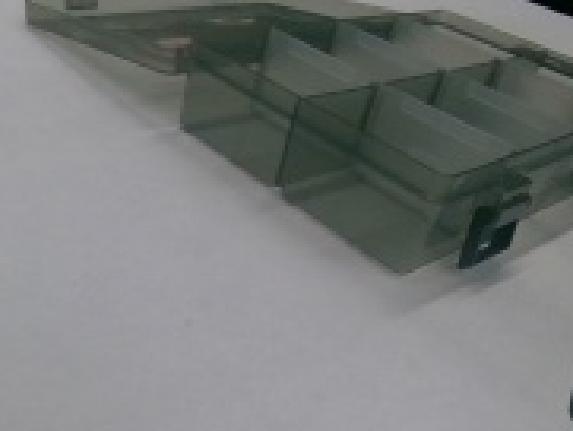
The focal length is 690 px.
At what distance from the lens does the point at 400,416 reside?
0.635 ft

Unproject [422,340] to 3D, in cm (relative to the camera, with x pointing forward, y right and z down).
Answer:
(22.6, 4.2, 4.0)

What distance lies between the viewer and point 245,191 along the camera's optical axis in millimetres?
277

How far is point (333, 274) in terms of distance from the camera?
0.244 meters

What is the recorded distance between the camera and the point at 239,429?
6.84 inches

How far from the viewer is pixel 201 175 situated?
281 mm

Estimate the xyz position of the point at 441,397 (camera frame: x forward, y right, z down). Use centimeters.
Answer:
(20.5, 4.4, 5.3)

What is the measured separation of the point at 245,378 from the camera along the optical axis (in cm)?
19.0

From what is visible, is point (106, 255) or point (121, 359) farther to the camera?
point (106, 255)

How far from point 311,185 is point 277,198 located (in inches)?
0.71

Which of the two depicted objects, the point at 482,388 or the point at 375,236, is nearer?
the point at 482,388

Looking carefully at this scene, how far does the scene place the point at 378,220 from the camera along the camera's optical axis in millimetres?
252

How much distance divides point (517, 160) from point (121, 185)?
0.465 ft

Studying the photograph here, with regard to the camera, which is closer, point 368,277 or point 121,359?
point 121,359

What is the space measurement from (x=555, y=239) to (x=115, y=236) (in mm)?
184

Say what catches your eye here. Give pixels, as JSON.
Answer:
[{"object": "box", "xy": [375, 118]}]

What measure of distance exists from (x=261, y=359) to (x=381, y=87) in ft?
0.457

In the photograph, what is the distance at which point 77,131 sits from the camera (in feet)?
0.944
